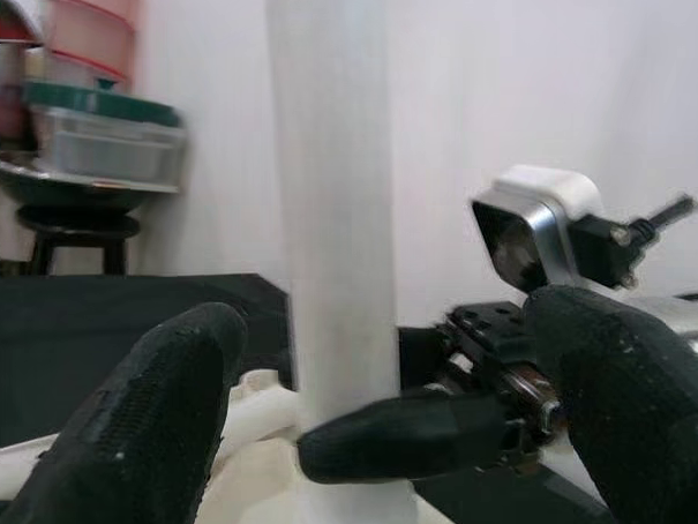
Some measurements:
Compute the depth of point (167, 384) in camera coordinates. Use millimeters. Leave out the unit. 68
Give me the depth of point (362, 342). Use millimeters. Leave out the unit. 162
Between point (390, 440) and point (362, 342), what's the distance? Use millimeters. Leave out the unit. 33
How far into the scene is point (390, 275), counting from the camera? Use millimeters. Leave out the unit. 168
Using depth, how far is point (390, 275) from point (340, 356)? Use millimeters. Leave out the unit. 33
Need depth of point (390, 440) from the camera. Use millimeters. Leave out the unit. 150
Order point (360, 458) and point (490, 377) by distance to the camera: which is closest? point (360, 458)
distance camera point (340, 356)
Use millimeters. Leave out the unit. 162
